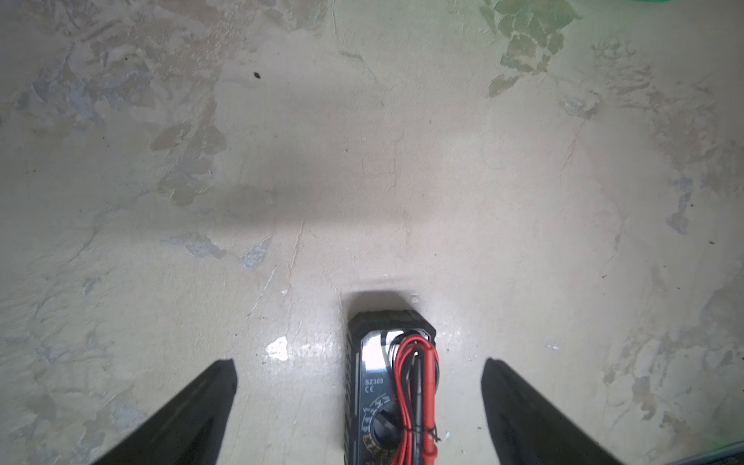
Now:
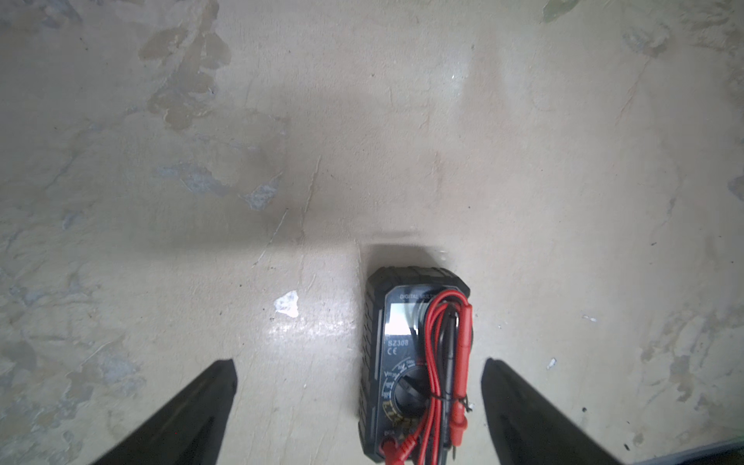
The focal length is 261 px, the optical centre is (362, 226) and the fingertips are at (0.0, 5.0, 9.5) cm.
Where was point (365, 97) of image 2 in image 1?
[340, 168]
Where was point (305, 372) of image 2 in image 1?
[295, 410]
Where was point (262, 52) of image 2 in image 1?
[252, 138]
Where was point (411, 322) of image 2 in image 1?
[387, 360]
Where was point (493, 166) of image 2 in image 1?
[454, 218]
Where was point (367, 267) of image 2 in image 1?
[347, 313]
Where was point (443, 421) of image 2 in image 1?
[415, 451]
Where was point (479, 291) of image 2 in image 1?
[448, 328]
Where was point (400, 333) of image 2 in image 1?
[376, 373]
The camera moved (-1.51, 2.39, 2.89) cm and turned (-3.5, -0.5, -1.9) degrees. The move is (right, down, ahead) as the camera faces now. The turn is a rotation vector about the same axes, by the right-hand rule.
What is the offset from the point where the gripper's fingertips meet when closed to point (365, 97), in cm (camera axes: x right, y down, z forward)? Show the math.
Match in image 1: (340, 168)
Lens distortion: small
With the camera's turn undone = (340, 168) rotated by (3.5, 0.5, 1.9) degrees = (344, 150)
Disparity in y = 150 - 97 = 53 px
Pixels from centre = 150 - 226 = -76 px
Depth = (focal length · move down - pixels from centre · move ahead) / disparity = (261 · 2.39 - (-76) · 2.89) / 53 = (623.79 - (-219.64)) / 53 = 843.43 / 53 = 15.9 cm
Right of the camera ≈ 0.2 cm
Down from the camera ≈ -7.4 cm
Offset = (right, down, depth) - fingertips = (0.2, -7.4, 15.9) - (0.0, 5.0, 9.5) = (0.2, -12.4, 6.4) cm
Between the fingers? no
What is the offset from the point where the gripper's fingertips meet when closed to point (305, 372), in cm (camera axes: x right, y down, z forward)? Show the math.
Match in image 1: (295, 410)
Lens distortion: small, but non-square pixels can throw off triangulation
Depth by eye ≈ 18.0 cm
Right of the camera ≈ -3.9 cm
Down from the camera ≈ 9.5 cm
Offset = (right, down, depth) - fingertips = (-3.9, 9.5, 18.0) - (0.0, 5.0, 9.5) = (-3.9, 4.5, 8.5) cm
Between the fingers? no
